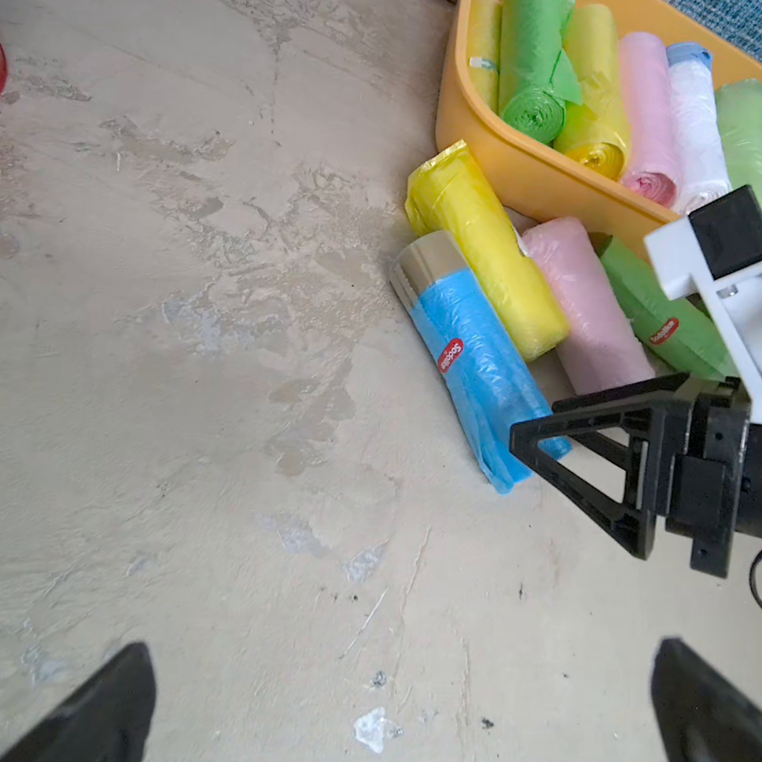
> For someone opposite the camera, to bring the pink roll at 650,172 closer to the yellow roll at 453,201, should I say move it to your right or left?
right
> To make the centring error on the pink roll at 650,172 worse, should the camera be rotated right or left?
left
